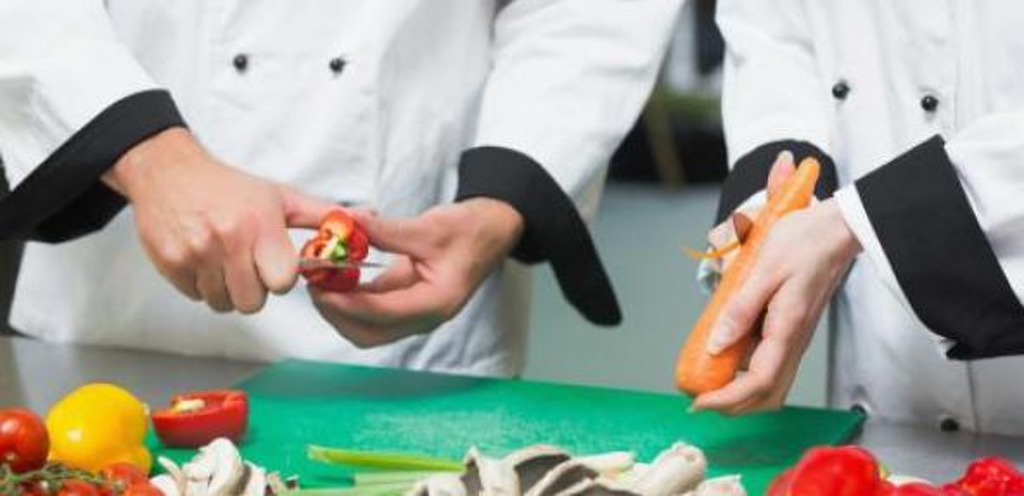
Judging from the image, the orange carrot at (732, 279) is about 0.6 ft long.
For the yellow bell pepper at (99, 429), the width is 0.2 ft.
